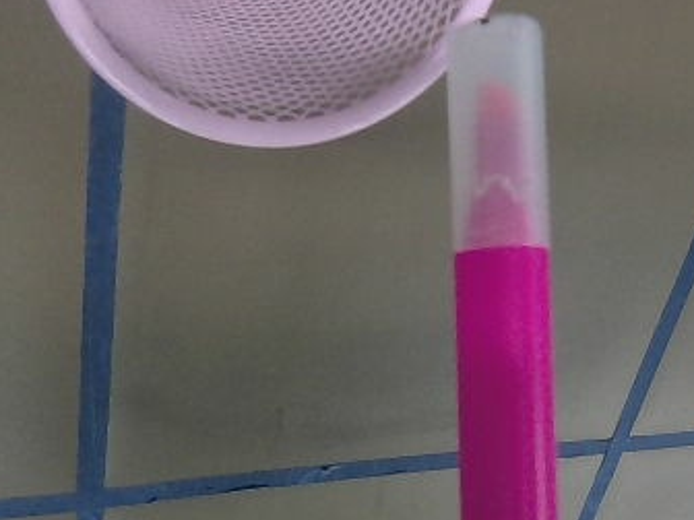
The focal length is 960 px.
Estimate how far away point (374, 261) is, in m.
0.35
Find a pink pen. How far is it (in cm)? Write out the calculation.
Location: (494, 58)
Opposite edges: (459, 409), (554, 406)
Size in the image = √((554 − 459)² + (409 − 406)²) = 95 px
Real size ≈ 1.5 cm
Depth = focal length × real size / size in the image = 960 × 1.5 / 95 = 15.2 cm
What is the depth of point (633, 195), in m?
0.37
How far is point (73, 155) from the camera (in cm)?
28.3
